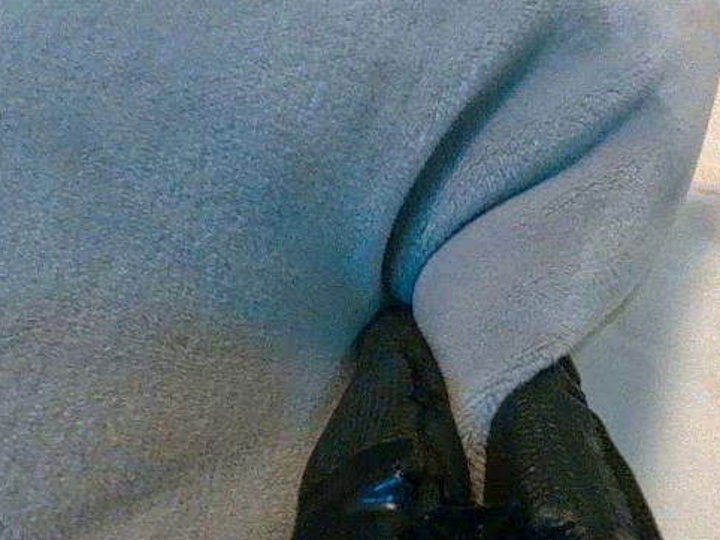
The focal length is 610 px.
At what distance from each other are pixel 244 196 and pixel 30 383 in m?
0.032

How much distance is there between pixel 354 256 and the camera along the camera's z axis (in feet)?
0.278

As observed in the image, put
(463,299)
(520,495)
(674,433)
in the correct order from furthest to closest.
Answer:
(674,433) > (463,299) > (520,495)

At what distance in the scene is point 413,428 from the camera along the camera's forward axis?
6.4cm

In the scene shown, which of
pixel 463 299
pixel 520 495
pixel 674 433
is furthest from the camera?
pixel 674 433

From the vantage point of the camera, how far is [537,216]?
0.088 m

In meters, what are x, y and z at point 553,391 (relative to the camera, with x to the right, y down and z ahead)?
(0.022, 0.014, 0.067)

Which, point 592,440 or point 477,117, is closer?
point 592,440

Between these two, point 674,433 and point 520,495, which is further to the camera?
point 674,433

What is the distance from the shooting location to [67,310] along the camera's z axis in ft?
0.237

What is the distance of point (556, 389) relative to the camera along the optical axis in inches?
2.63

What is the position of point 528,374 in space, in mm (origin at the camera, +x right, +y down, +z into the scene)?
(20, 12, 70)

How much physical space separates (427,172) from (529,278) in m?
0.021

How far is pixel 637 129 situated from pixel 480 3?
0.101ft

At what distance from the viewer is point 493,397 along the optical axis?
7.0cm

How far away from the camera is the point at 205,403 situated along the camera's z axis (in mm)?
78

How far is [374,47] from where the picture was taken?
8.2 centimetres

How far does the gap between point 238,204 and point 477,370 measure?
0.036m

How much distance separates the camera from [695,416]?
0.847 ft

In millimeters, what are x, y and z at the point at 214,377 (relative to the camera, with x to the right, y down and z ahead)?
(-18, 14, 79)

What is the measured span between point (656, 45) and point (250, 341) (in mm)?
79

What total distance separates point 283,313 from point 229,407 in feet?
0.046
